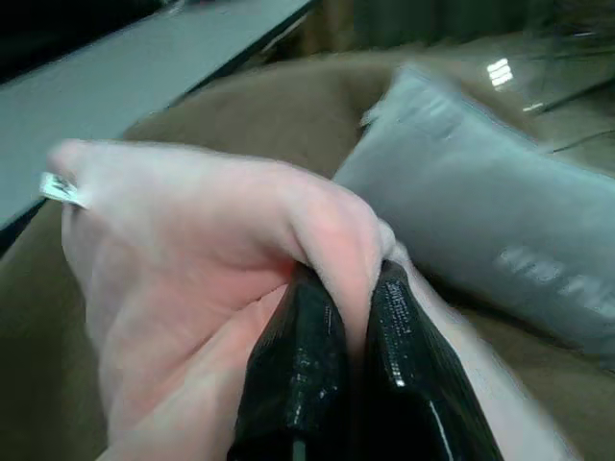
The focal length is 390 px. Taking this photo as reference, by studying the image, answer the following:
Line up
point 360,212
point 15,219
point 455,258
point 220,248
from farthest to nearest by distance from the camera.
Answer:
point 455,258
point 15,219
point 220,248
point 360,212

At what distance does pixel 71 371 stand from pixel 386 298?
285 mm

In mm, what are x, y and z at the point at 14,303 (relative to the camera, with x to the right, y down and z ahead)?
(-228, 58, 300)

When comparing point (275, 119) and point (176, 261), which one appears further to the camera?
point (275, 119)

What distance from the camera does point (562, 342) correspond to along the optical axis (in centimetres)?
46.2

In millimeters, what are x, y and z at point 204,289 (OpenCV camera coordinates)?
(-34, 19, 124)

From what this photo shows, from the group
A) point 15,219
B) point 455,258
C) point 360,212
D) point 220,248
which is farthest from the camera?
point 455,258

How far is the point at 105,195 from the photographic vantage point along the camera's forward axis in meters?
0.173

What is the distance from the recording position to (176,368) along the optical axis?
0.405ft

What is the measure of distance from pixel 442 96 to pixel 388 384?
502mm

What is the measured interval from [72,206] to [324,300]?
164mm

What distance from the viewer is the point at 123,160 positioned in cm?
18.2

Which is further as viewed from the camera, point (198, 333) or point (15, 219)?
point (15, 219)

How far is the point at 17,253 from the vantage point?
328 mm

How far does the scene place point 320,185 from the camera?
0.331ft

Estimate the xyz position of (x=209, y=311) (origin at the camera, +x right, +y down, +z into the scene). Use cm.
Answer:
(-3.2, 2.6, 12.3)

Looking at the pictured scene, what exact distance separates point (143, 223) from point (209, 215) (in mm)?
43

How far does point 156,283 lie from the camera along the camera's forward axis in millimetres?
139

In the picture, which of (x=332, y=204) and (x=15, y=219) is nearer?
(x=332, y=204)

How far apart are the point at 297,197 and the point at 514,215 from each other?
1.336ft

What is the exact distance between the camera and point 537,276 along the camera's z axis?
1.410 feet

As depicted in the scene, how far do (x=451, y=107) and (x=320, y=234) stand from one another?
46.7 centimetres

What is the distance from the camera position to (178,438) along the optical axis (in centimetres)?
8.8
